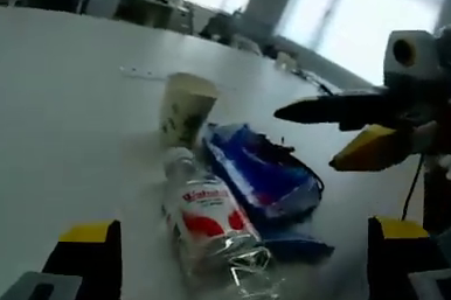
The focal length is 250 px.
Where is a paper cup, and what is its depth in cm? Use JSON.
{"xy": [191, 96], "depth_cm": 26.5}
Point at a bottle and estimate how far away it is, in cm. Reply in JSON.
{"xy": [224, 257], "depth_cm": 13.8}
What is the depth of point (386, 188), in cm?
46.6
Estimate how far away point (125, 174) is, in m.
0.226
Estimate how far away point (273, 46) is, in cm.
277.0
